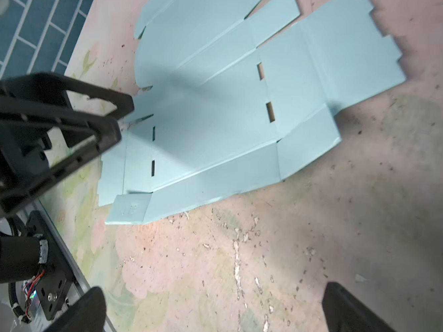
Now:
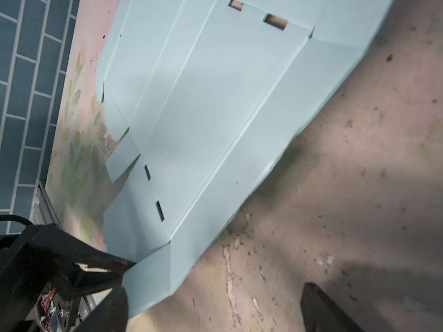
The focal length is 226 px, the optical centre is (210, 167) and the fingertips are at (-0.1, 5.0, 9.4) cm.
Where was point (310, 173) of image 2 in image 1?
[305, 194]
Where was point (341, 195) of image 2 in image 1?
[324, 211]
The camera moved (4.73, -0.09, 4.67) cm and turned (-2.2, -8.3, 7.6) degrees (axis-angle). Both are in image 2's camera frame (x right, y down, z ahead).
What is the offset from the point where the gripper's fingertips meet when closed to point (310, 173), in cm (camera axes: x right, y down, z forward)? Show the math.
Match in image 1: (305, 194)
Lens distortion: small
With the camera's turn undone = (305, 194) rotated by (2.2, 8.3, -7.6) degrees = (348, 171)
Shift in x = 348 − 310 = 38 px
Pixels from centre = 348 − 210 = 138 px
Depth = (focal length × move right − pixels from centre × move ahead) / shift = (226 × 4.73 − 138 × 4.67) / 38 = (1068.98 − 644.46) / 38 = 424.52 / 38 = 11.2 cm
Right of the camera = (x − centre x) × depth / focal length = (310 − 210) × 11.2 / 226 = 5.0 cm
Down from the camera = (y − centre y) × depth / focal length = (173 − 167) × 11.2 / 226 = 0.3 cm
Offset = (right, down, depth) − fingertips = (5.0, 0.3, 11.2) − (-0.1, 5.0, 9.4) = (5.1, -4.7, 1.8) cm
Between the fingers? no
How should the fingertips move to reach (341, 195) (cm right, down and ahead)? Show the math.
Match in image 1: (324, 211)
Lens distortion: small
With the camera's turn undone = (324, 211) rotated by (2.2, 8.3, -7.6) degrees = (373, 187)
Shift in x = 373 − 341 = 32 px
Pixels from centre = 373 − 210 = 163 px
Depth = (focal length × move right − pixels from centre × move ahead) / shift = (226 × 4.73 − 163 × 4.67) / 32 = (1068.98 − 761.21) / 32 = 307.77 / 32 = 9.6 cm
Right of the camera = (x − centre x) × depth / focal length = (341 − 210) × 9.6 / 226 = 5.6 cm
Down from the camera = (y − centre y) × depth / focal length = (195 − 167) × 9.6 / 226 = 1.2 cm
Offset = (right, down, depth) − fingertips = (5.6, 1.2, 9.6) − (-0.1, 5.0, 9.4) = (5.7, -3.8, 0.2) cm
Between the fingers? no
